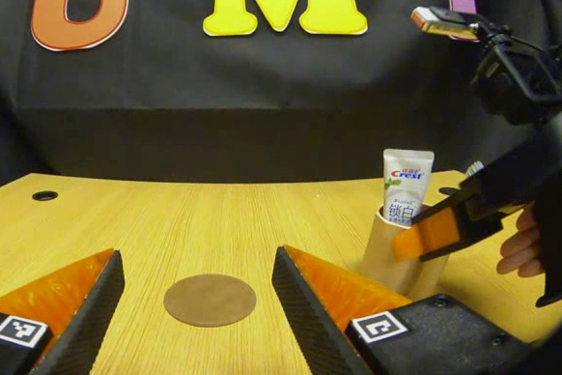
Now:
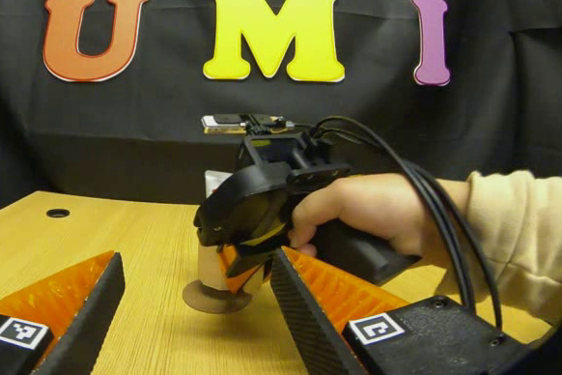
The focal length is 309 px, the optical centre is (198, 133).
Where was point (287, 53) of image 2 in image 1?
[298, 4]
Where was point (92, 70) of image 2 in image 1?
[81, 36]
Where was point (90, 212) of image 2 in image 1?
[80, 193]
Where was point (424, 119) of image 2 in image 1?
[457, 79]
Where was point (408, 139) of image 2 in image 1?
[443, 104]
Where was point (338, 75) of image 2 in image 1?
[360, 27]
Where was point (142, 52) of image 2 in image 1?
[134, 13]
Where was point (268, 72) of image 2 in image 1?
[279, 25]
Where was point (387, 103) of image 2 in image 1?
[418, 57]
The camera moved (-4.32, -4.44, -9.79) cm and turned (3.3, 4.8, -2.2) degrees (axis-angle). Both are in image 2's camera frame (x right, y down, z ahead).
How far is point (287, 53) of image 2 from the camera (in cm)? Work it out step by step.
Same point in image 1: (298, 4)
Lens distortion: too large to triangulate
Depth by eye ≈ 70.3 cm
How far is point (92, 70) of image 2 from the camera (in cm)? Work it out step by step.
Same point in image 1: (81, 36)
Lens distortion: too large to triangulate
Depth by eye ≈ 71.7 cm
